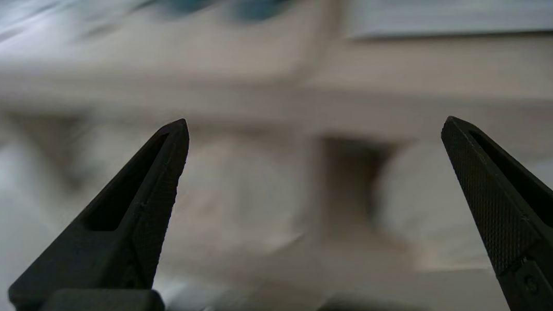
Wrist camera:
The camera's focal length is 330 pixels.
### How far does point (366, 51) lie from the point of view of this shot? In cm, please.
The depth is 55.0 cm.

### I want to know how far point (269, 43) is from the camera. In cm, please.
It's about 60.4 cm away.

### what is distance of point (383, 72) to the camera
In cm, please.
Looks like 50.3 cm.

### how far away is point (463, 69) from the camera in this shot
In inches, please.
19.0 in from the camera.

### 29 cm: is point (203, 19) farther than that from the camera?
Yep.

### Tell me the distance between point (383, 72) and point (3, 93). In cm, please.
I'd say 70.6 cm.

